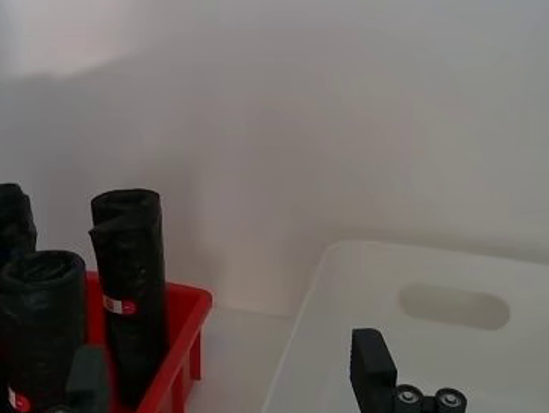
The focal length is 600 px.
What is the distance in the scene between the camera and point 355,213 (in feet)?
1.760

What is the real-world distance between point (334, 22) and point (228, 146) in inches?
5.60

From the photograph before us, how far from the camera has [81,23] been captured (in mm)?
522

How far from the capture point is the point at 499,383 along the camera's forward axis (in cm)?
47.7

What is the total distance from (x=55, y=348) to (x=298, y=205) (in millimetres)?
286

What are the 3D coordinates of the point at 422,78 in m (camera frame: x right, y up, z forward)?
(0.117, 0.102, 0.483)

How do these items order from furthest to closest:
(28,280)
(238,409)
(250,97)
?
(250,97) > (238,409) > (28,280)

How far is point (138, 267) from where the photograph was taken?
40.3 centimetres

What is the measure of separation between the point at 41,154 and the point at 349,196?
0.993ft

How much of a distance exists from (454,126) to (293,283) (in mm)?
203

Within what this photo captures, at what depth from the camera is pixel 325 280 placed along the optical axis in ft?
1.436

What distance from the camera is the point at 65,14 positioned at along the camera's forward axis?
0.520 metres

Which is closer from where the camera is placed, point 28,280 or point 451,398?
point 451,398

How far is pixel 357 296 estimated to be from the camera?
482mm

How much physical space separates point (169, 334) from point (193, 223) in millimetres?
149

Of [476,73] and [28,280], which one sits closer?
[28,280]

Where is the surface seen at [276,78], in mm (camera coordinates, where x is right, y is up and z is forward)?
(2, 109, 506)

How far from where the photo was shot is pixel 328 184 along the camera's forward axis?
531 millimetres

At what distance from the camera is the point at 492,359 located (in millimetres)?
479

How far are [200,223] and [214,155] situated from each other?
70 millimetres

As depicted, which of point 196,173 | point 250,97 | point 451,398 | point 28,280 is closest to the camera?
point 451,398

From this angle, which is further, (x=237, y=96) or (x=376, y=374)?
(x=237, y=96)

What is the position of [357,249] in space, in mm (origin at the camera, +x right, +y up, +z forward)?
(63, -33, 472)
